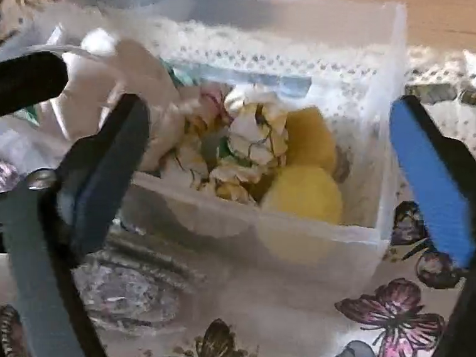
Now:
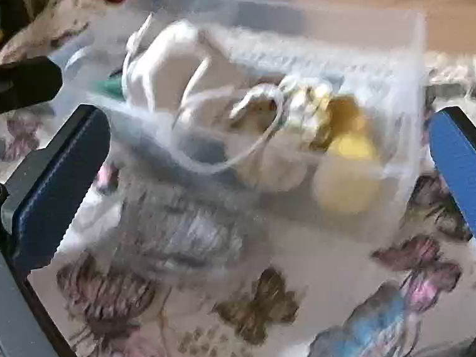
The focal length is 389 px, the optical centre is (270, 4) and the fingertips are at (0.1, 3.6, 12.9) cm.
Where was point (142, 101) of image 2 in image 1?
[57, 128]
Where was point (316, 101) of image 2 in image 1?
[270, 121]
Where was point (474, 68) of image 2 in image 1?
[466, 65]
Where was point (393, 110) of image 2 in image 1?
[369, 118]
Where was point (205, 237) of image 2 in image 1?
[140, 285]
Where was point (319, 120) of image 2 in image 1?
[273, 145]
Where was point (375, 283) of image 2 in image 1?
[341, 342]
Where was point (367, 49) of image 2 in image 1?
[339, 45]
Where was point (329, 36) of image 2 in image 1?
[295, 31]
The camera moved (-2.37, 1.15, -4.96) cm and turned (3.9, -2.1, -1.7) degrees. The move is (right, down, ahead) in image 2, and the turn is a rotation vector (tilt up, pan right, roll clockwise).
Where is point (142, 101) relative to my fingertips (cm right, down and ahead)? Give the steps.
In image 1: (57, 128)
Lens distortion: too large to triangulate
Depth by eye: about 20.1 cm
Right of the camera: about -7.0 cm
Down from the camera: about 5.3 cm
Offset = (right, down, depth) - fingertips = (-7.0, 5.3, 20.1) - (0.1, 3.6, 12.9) = (-7.1, 1.7, 7.2) cm
Between the fingers? no
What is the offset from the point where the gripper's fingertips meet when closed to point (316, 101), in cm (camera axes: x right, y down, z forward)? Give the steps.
In image 1: (270, 121)
Lens distortion: small
With the camera's turn undone = (270, 121) rotated by (-3.9, 2.1, 1.7) degrees = (280, 151)
Disparity in y = 151 - 101 = 50 px
Pixels from centre = 151 - 4 = 147 px
Depth = (focal length * move down - pixels from centre * move ahead) / disparity = (389 * 1.15 - 147 * (-4.96)) / 50 = (447.35 - (-729.12)) / 50 = 1176.47 / 50 = 23.5 cm
Right of the camera: about 2.9 cm
Down from the camera: about 6.1 cm
Offset = (right, down, depth) - fingertips = (2.9, 6.1, 23.5) - (0.1, 3.6, 12.9) = (2.8, 2.5, 10.6) cm
Between the fingers? no
